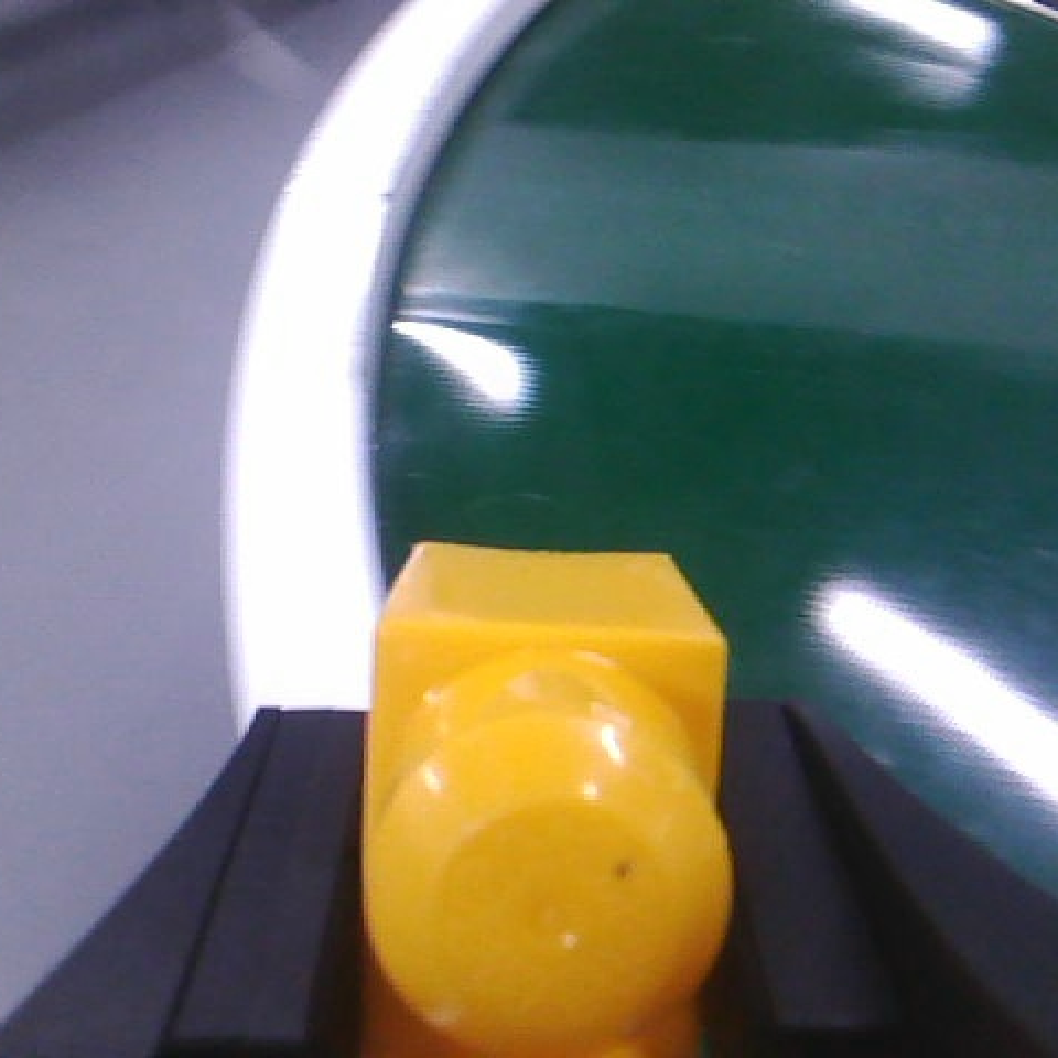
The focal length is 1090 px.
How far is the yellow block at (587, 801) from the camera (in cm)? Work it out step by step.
Actual span ≈ 2.7 cm
Edge pixels: (366, 801), (713, 801)
Span in pixels = 713 - 366 = 347 px
Distance from the camera = focal length · actual span / span in pixels = 1090 · 2.7 / 347 = 8.5 cm
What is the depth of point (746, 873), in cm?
8.8
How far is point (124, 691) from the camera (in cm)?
124.5
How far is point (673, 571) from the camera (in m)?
0.124
